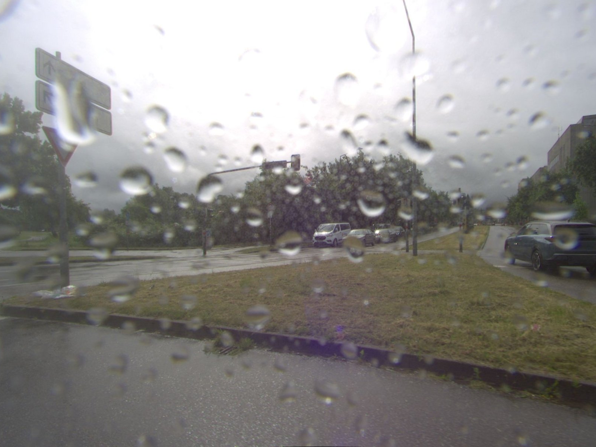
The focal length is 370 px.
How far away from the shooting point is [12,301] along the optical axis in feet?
24.8

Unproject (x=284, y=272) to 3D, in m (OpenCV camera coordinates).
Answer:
(-0.39, 1.41, 10.95)

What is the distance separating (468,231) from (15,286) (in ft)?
164

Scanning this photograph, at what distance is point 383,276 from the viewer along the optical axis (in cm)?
953

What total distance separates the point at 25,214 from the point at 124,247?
81.6 feet

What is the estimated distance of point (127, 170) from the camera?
29.1 feet

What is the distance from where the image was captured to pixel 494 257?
1718 cm

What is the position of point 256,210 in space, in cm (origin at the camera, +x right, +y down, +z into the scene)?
(-459, -141, 4145)

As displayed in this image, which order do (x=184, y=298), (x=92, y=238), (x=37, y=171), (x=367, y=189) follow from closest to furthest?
1. (x=184, y=298)
2. (x=37, y=171)
3. (x=92, y=238)
4. (x=367, y=189)

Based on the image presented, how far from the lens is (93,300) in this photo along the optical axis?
23.4 ft

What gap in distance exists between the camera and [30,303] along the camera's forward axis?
7.27 metres

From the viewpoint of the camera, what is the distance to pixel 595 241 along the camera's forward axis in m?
10.4

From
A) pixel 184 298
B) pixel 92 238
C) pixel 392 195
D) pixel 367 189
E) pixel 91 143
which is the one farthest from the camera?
pixel 392 195

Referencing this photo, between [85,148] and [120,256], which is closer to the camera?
[85,148]

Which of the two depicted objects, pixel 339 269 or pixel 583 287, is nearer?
pixel 583 287

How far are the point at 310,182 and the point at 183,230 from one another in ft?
43.5

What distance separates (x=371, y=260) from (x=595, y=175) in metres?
32.1

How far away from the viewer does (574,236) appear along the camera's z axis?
10586 millimetres

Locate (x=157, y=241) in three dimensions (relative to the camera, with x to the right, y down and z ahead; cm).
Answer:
(-1249, 155, 3350)

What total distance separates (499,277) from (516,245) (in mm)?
5528

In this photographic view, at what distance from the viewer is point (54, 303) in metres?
7.13

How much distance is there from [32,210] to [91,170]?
4969 cm
